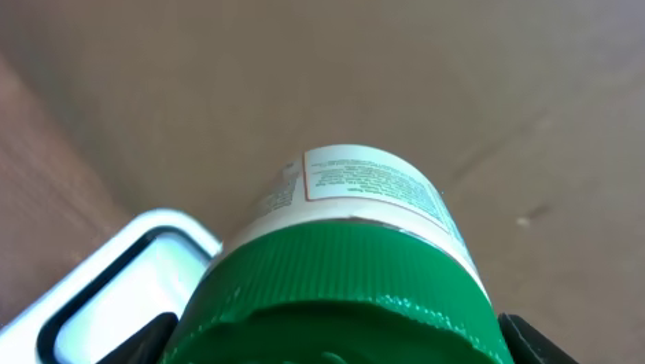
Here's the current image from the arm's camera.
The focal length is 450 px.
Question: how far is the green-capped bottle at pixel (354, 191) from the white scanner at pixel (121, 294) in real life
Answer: I'd say 159 millimeters.

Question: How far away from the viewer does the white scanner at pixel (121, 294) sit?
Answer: Estimated at 206 millimeters.

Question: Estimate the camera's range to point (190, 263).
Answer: Maybe 231 millimeters.

